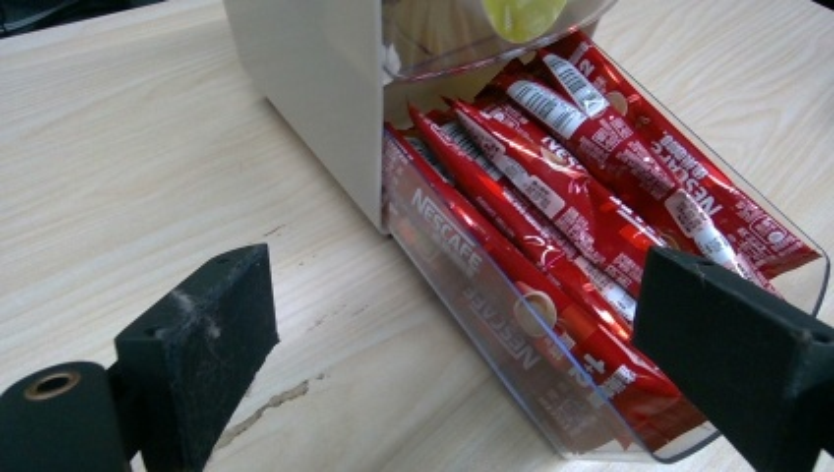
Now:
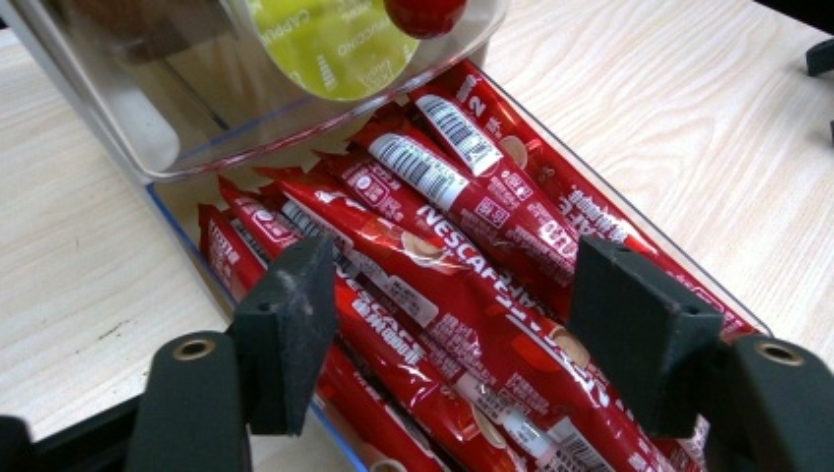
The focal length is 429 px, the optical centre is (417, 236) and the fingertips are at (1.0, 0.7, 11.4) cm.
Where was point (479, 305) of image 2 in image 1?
[596, 202]
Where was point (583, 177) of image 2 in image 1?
[673, 126]
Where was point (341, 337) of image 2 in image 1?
[493, 215]
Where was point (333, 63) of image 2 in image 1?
[512, 13]
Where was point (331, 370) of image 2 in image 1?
[487, 235]
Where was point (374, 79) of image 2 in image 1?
[533, 29]
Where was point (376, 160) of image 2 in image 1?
[511, 99]
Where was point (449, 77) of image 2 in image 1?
[564, 44]
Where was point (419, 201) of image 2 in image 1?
[543, 133]
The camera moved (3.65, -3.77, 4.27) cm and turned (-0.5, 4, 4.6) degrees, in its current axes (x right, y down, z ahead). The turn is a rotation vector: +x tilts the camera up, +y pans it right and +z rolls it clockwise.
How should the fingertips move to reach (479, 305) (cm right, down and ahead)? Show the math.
In image 1: (596, 202)
Lens distortion: small
With the camera's turn undone = (596, 202) rotated by (0.5, -4, -4.6) degrees = (559, 186)
Parallax in y = 186 - 305 = -119 px
Pixels from centre = 186 - 236 = -50 px
Depth = (focal length × move down - pixels from centre × move ahead) / parallax = (429 × (-3.77) - (-50) × 4.27) / (-119) = (-1617.33 - (-213.5)) / (-119) = -1403.83 / (-119) = 11.8 cm
Right of the camera = (x - centre x) × depth / focal length = (479 - 417) × 11.8 / 429 = 1.7 cm
Down from the camera = (y - centre y) × depth / focal length = (305 - 236) × 11.8 / 429 = 1.9 cm
Offset = (right, down, depth) - fingertips = (1.7, 1.9, 11.8) - (1.0, 0.7, 11.4) = (0.7, 1.2, 0.4) cm
Between the fingers? maybe
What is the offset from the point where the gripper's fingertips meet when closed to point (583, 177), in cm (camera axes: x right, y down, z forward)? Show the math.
In image 1: (673, 126)
Lens distortion: small
With the camera's turn undone = (673, 126) rotated by (0.5, -4, -4.6) degrees = (625, 108)
Parallax in y = 108 - 177 = -69 px
Pixels from centre = 108 - 236 = -128 px
Depth = (focal length × move down - pixels from centre × move ahead) / parallax = (429 × (-3.77) - (-128) × 4.27) / (-69) = (-1617.33 - (-546.56)) / (-69) = -1070.77 / (-69) = 15.5 cm
Right of the camera = (x - centre x) × depth / focal length = (583 - 417) × 15.5 / 429 = 6.0 cm
Down from the camera = (y - centre y) × depth / focal length = (177 - 236) × 15.5 / 429 = -2.1 cm
Offset = (right, down, depth) - fingertips = (6.0, -2.1, 15.5) - (1.0, 0.7, 11.4) = (5.0, -2.8, 4.1) cm
Between the fingers? no
